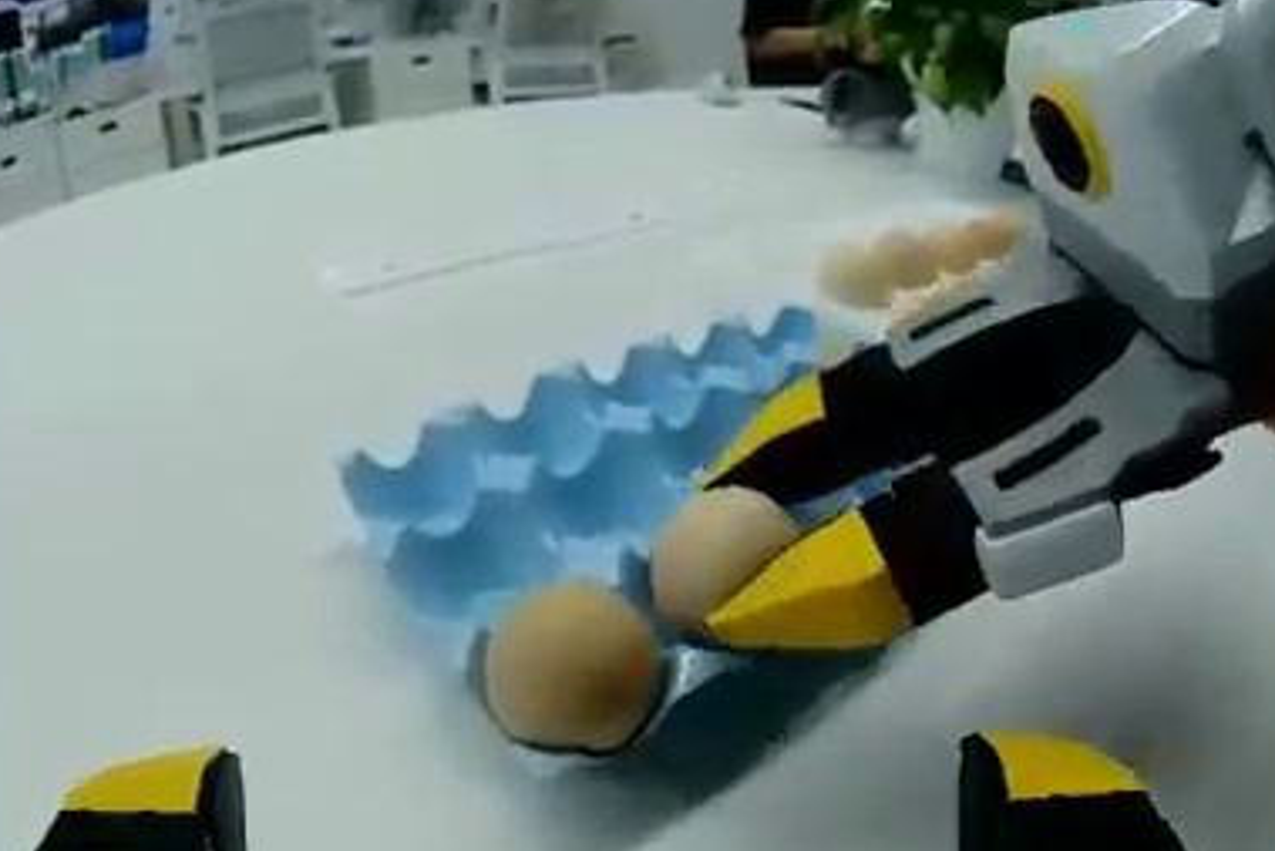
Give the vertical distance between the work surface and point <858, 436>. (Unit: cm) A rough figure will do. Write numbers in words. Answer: seven centimetres
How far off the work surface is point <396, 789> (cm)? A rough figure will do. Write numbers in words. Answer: zero centimetres
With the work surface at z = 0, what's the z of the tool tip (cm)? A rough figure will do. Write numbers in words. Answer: seven centimetres
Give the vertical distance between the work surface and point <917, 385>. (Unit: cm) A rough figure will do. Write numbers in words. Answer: nine centimetres
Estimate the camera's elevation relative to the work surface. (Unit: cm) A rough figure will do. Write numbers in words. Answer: eighteen centimetres
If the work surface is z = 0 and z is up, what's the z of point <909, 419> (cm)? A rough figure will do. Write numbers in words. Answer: eight centimetres
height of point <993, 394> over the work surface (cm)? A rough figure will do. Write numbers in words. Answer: nine centimetres
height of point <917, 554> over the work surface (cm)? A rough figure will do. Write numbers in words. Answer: eight centimetres
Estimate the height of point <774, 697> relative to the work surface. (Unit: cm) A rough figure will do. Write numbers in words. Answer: zero centimetres
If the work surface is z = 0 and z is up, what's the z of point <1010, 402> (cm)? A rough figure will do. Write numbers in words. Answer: nine centimetres
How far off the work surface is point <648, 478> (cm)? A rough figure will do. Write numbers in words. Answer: three centimetres
